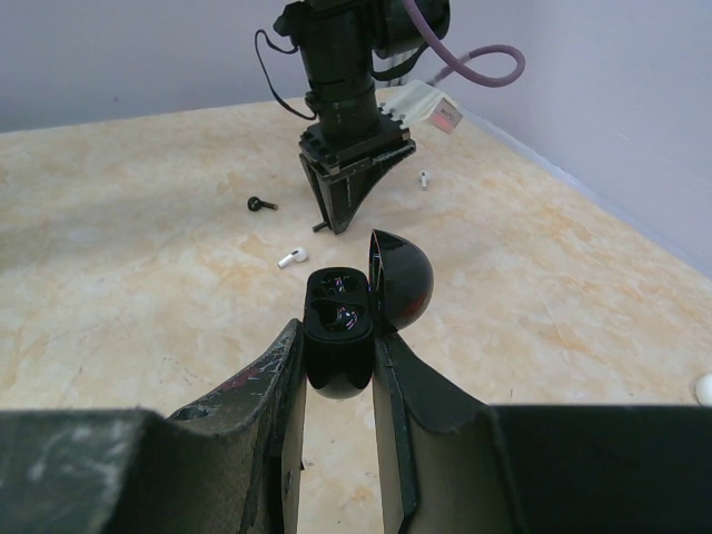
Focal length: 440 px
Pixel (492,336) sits 40.0 centimeters from the camera.
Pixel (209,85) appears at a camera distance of 70.3 centimeters.
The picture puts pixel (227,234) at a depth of 45.6 centimeters.
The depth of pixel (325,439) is 30.9 centimeters.
